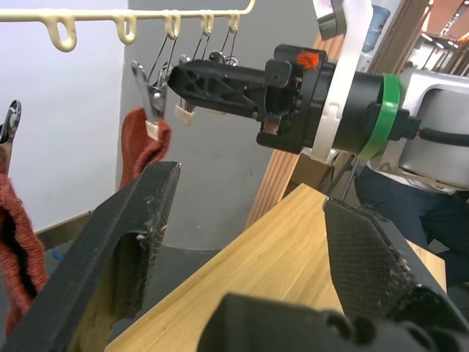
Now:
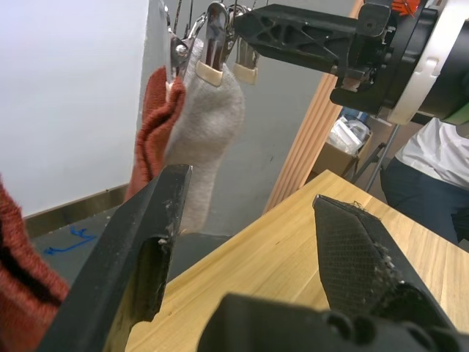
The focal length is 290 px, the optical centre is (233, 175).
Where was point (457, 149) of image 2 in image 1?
hidden
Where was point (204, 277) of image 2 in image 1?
[194, 293]
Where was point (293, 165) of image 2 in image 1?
[271, 180]
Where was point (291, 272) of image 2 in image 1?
[273, 282]
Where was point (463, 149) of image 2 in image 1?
hidden
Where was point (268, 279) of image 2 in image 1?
[252, 290]
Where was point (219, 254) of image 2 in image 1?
[206, 270]
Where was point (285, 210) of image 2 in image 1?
[265, 224]
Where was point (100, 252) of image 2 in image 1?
on the gripper
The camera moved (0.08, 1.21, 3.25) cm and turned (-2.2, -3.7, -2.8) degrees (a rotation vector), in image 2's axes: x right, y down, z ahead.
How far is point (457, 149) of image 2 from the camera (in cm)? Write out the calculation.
Match in image 1: hidden, so can't triangulate
Estimated depth ≈ 88.3 cm
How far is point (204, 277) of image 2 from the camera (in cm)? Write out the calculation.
Match in image 1: (194, 293)
Lens distortion: small
With the camera's turn undone = (194, 293) rotated by (2.2, 3.7, 2.8) degrees = (208, 278)
Disparity in x = 208 - 204 = 4 px, too small to triangulate
Estimated depth ≈ 30.0 cm
